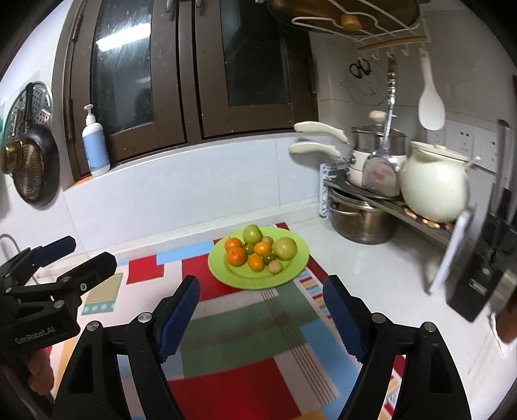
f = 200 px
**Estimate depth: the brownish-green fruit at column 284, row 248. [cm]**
About 40.7 cm.

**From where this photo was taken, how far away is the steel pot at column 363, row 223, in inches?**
About 16.7 in.

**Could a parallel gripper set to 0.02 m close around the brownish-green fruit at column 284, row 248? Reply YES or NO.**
NO.

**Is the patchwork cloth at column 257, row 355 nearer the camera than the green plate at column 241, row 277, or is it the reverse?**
The patchwork cloth.

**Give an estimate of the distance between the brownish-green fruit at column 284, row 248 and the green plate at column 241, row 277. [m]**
About 0.106 m.

